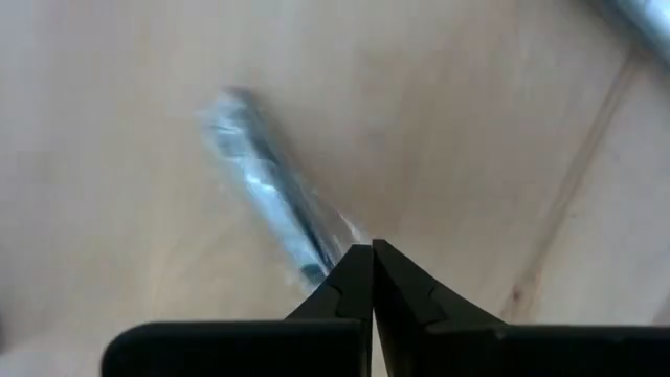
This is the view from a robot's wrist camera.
Estimate, in the real 3D scene, the distance from point 422,178 to point 526,190. [m] 0.034 m.
So how far away from us is point 422,178 in this picture in m? 0.116 m.
Estimate how far from the lens point 36,186 is. [m] 0.142 m.
How much distance lies between point 36,186 and point 278,208, point to point in m? 0.107 m.
Could you work out the distance between point 590,153 and point 285,207 in m? 0.103 m.
